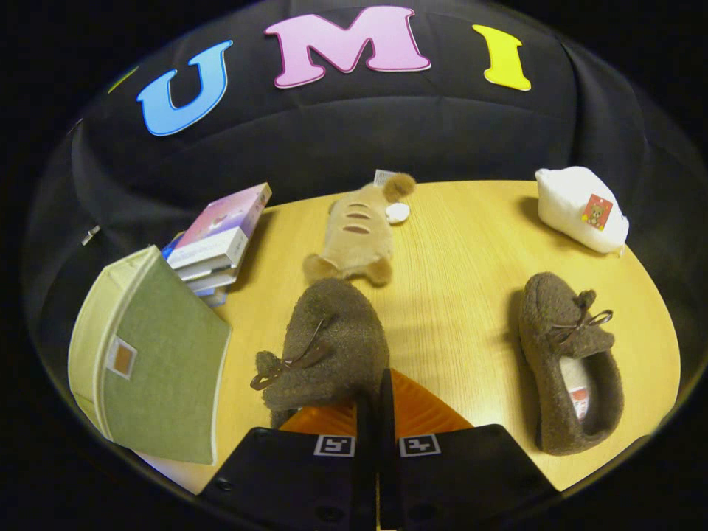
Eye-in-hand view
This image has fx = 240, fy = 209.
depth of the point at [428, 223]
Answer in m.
0.410
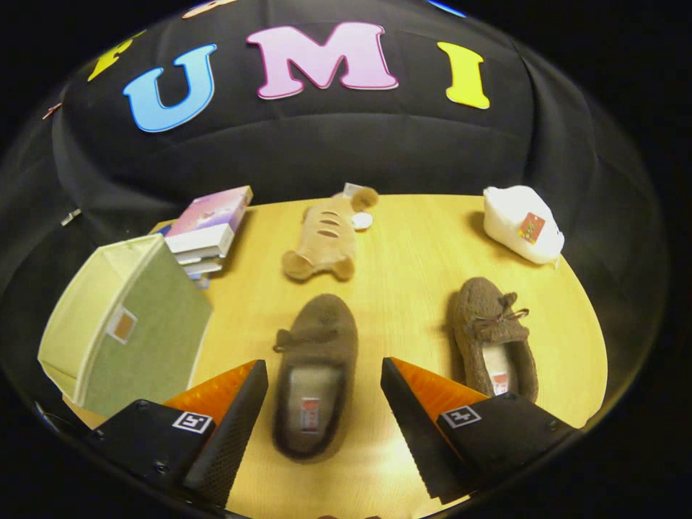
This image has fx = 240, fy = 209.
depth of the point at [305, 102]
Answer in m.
0.473
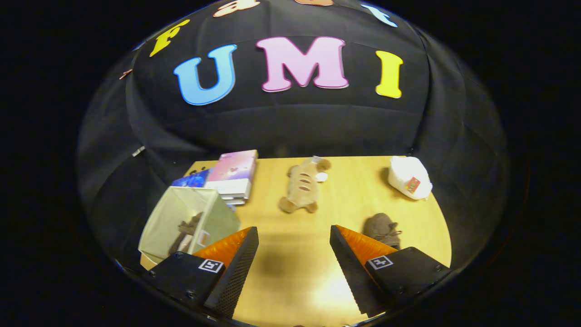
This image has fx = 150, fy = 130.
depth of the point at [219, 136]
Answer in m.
0.682
